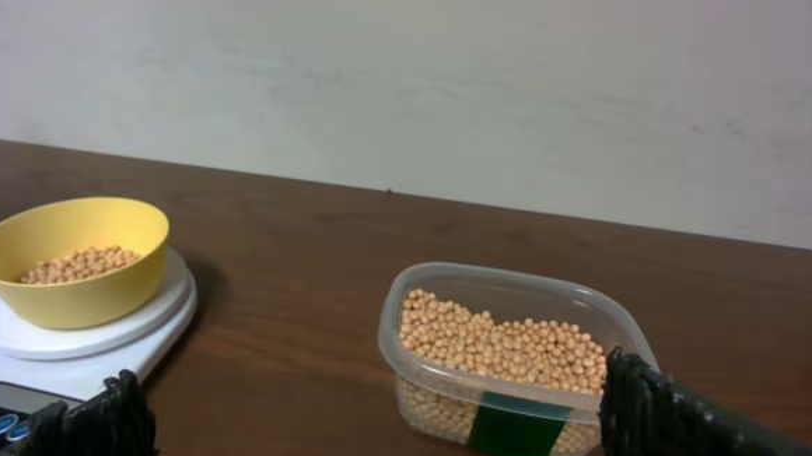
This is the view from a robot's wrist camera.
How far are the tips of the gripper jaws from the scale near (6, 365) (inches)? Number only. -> 11.8
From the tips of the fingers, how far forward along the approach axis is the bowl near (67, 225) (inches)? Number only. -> 10.0
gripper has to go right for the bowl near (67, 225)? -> nope
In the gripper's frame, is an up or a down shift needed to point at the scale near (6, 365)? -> down
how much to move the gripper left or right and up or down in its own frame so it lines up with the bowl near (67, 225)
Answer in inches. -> left 9.1; down 2.3
